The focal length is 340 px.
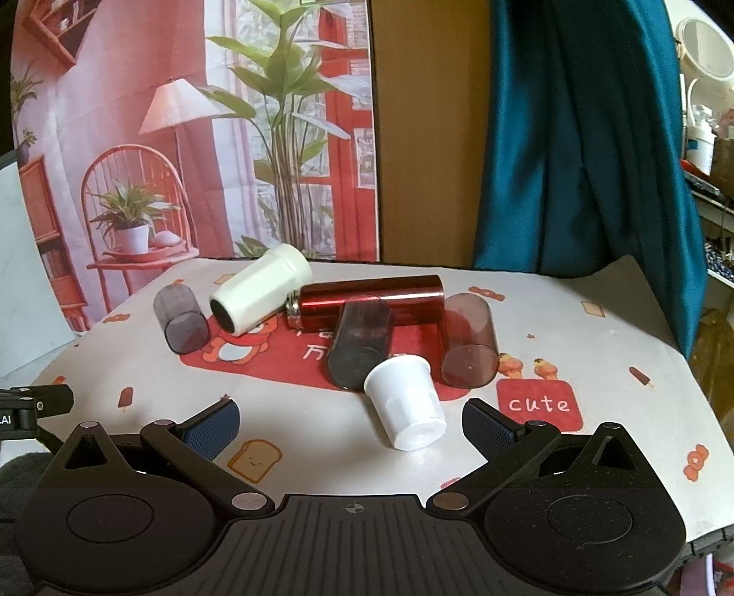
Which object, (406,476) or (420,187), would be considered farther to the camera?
(420,187)

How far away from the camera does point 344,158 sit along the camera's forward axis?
2.441ft

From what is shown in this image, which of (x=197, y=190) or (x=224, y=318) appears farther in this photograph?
(x=197, y=190)

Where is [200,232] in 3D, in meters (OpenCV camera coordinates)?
(-0.418, -0.245, 0.865)

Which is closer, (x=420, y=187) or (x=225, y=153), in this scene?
(x=420, y=187)

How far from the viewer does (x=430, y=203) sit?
675 millimetres

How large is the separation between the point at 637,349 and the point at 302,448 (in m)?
0.469

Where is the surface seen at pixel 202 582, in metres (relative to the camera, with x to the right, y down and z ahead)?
(-0.020, 0.036, 0.033)

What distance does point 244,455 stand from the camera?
0.966ft

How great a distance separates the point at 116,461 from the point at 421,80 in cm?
72.9

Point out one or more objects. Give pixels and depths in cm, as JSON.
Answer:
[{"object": "blue curtain", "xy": [587, 138], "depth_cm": 35.6}, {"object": "small white cup", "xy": [408, 408], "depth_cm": 27.3}]

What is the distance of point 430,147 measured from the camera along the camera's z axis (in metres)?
0.611

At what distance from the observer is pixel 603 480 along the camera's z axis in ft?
0.161

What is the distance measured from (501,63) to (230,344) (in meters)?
0.589

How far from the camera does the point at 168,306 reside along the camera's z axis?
0.420m

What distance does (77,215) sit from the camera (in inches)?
31.89

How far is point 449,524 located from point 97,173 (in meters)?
1.134

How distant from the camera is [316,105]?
0.674 metres
